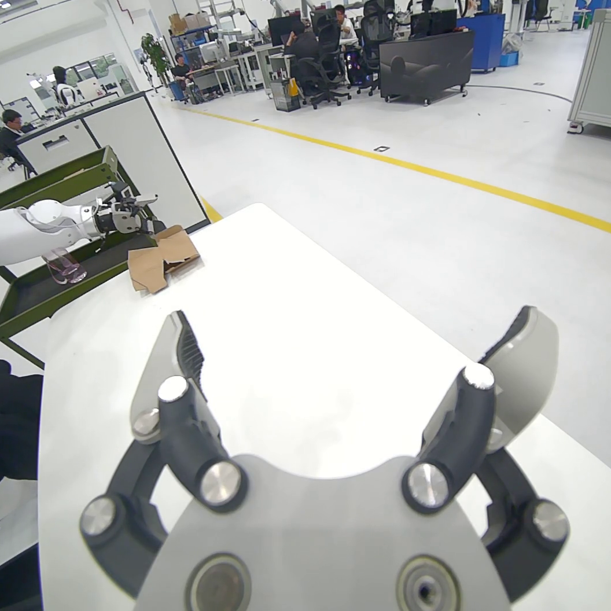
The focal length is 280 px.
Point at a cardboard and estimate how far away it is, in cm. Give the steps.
Position in the image: (175, 249)
Edges: (131, 278), (192, 242)
Span in the image = √((192 − 131)² + (278 − 242)²) = 71 px
True span ≈ 15.2 cm
Depth = focal length × true span ÷ span in the image = 280 × 15.2 ÷ 71 = 59.9 cm
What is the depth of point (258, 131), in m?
3.23
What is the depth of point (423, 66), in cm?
287.8
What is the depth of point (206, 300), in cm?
55.7
